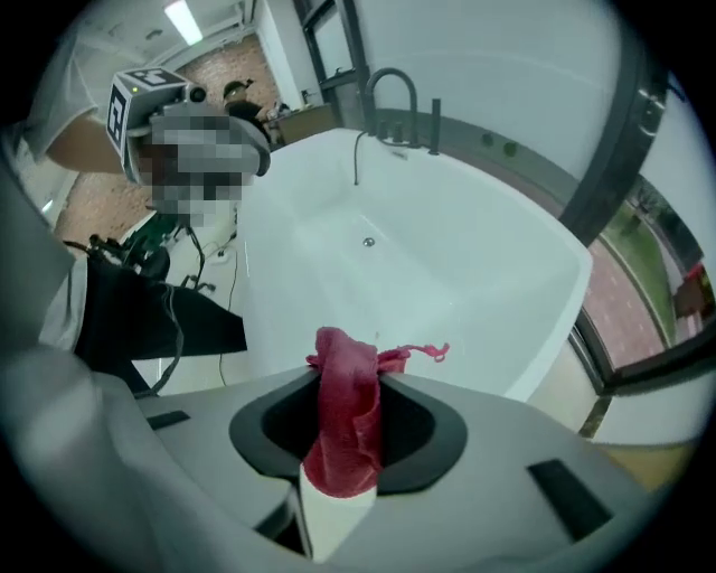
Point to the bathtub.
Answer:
(537, 325)

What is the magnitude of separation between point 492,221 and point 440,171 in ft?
0.783

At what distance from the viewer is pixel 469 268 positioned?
1.650 ft

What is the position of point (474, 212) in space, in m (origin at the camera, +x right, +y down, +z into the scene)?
(0.343, -0.216, 0.409)

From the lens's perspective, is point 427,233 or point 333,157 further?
point 333,157

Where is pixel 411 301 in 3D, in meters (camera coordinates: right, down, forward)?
(0.219, 0.063, 0.664)

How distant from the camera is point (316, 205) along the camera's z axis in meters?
1.011

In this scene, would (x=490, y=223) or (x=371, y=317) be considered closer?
(x=490, y=223)

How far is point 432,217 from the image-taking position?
0.569 meters

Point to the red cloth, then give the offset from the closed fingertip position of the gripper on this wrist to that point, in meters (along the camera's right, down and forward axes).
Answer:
(348, 413), offset (0.002, 0.014, -0.030)

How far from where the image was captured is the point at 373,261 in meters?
0.783

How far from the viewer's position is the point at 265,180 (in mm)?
855

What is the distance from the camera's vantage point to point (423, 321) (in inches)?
23.72

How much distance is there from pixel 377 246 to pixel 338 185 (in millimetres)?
535

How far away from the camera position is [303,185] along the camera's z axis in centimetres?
93.2

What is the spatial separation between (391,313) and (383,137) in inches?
30.83

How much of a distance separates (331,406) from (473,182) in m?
0.572

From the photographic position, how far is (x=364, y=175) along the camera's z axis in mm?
795

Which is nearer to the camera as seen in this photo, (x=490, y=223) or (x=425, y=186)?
(x=490, y=223)
